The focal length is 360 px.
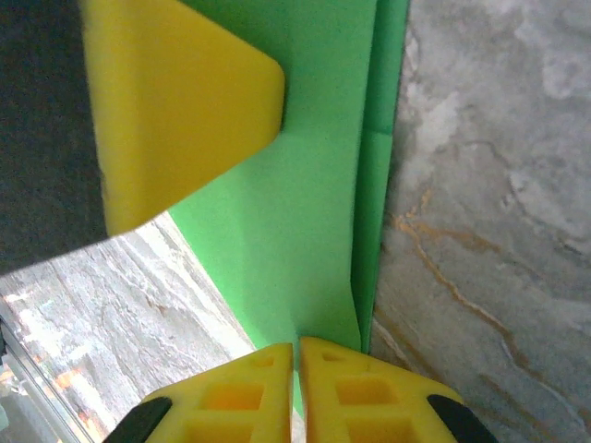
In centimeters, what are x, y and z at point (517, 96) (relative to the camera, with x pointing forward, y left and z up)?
(5.2, -3.2, 1.8)

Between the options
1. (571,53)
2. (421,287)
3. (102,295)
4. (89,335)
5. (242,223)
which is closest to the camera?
(571,53)

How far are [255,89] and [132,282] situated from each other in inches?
4.16

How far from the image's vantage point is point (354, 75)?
2.48 inches

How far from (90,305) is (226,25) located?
0.153 metres

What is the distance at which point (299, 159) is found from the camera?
0.246 feet

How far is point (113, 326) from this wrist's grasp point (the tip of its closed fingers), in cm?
11.1

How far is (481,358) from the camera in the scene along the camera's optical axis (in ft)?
0.219

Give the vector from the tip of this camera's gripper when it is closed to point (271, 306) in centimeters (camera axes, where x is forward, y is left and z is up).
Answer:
(0.1, 0.8, 1.3)

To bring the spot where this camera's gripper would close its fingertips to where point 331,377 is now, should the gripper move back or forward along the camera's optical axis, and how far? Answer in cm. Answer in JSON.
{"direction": "back", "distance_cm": 2.3}

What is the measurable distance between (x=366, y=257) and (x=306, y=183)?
0.064 ft

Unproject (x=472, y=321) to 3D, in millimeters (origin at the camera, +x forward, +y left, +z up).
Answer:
(66, -32, -18)

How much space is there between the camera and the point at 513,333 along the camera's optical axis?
2.44 inches

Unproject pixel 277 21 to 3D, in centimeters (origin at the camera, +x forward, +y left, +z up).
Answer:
(6.9, 0.4, 3.8)

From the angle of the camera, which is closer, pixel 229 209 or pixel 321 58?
pixel 321 58

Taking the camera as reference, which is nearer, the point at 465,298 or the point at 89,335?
the point at 465,298

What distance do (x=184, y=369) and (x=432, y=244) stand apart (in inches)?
4.34

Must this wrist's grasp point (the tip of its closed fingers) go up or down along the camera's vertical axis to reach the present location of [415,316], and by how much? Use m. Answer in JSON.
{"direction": "up", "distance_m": 0.016}

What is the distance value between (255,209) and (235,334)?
0.045 m

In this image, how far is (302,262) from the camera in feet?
0.272

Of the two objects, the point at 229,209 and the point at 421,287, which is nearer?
the point at 421,287

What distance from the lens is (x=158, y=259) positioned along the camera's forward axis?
4.84 inches

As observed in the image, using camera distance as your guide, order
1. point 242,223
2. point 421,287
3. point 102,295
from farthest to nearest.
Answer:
1. point 102,295
2. point 242,223
3. point 421,287

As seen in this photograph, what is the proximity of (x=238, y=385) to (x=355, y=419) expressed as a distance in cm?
2.5

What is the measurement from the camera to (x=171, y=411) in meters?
0.060

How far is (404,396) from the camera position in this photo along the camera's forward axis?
63 millimetres

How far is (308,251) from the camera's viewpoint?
0.081 metres
